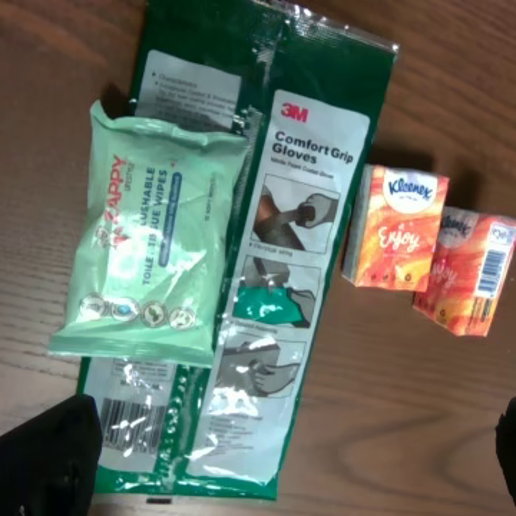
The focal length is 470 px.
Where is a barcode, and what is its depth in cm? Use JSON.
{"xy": [131, 420], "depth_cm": 27.4}
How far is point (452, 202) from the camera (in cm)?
32.0
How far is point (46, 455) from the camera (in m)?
0.08
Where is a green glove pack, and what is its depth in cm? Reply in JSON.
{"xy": [261, 72], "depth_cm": 25.4}
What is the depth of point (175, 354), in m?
0.26
